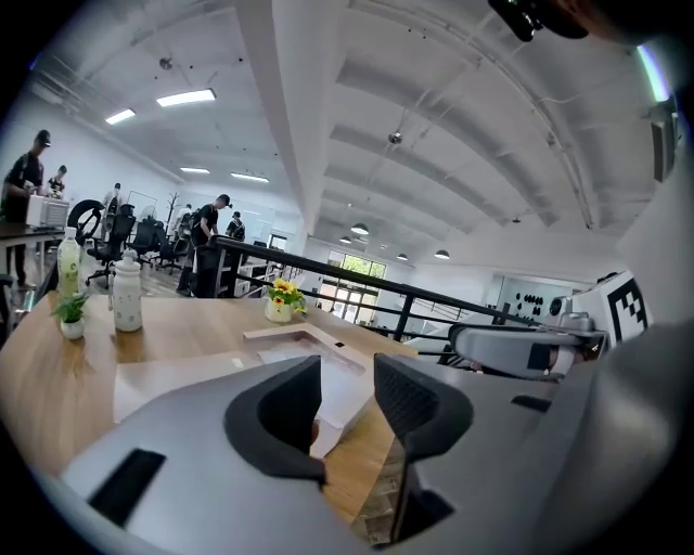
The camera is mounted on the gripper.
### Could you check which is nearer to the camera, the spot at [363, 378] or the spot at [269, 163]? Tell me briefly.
Should be the spot at [363, 378].

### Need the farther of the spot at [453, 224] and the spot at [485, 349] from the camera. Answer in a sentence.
That's the spot at [453, 224].

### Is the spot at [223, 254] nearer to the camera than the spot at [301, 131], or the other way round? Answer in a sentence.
That would be the spot at [223, 254].

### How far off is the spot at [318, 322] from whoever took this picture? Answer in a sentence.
The camera is 74.0 centimeters from the spot at [318, 322].

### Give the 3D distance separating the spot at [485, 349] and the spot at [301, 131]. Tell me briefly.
Somewhere around 219.3 centimeters.

